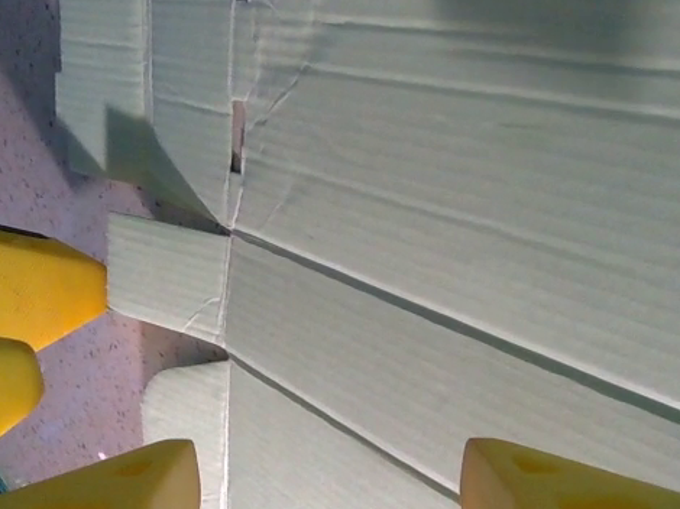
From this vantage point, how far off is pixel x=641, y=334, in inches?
3.9 in
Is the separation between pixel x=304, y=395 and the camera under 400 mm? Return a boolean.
true
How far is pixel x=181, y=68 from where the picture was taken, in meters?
0.168 m
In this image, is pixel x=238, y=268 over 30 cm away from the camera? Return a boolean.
false
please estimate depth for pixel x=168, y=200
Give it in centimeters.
18.6 cm
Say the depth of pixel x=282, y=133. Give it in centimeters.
14.6 cm
